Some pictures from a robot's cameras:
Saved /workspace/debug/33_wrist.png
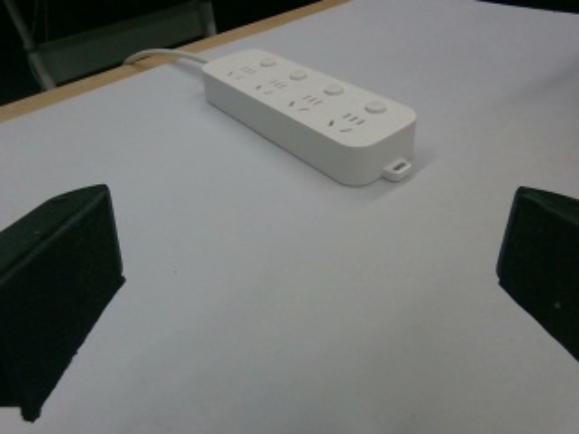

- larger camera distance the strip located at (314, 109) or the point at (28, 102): point at (28, 102)
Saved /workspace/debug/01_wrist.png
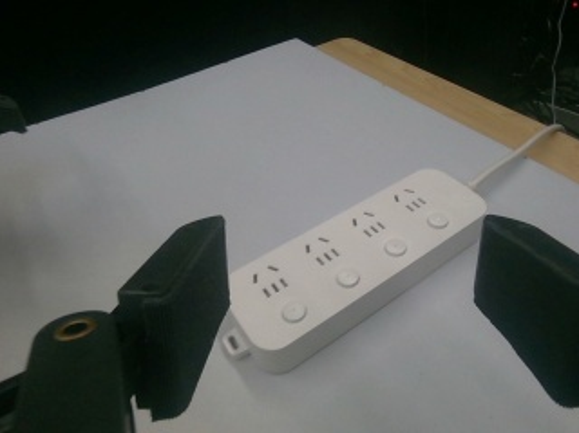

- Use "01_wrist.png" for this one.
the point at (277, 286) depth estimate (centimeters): 25.4
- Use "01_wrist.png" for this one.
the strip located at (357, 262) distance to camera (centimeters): 26.1
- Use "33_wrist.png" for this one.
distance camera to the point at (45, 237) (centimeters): 6.5
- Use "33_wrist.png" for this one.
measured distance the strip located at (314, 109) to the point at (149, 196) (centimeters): 13.2
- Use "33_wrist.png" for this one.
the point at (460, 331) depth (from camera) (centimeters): 17.8
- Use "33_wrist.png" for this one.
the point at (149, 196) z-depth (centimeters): 27.0
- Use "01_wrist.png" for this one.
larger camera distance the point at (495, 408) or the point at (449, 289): point at (449, 289)
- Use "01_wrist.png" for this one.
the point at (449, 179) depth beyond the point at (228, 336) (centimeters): 5.3
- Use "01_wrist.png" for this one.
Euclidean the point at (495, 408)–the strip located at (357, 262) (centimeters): 11.6
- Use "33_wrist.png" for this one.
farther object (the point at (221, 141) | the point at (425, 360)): point at (221, 141)
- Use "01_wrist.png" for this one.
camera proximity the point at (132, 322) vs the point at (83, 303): point at (132, 322)
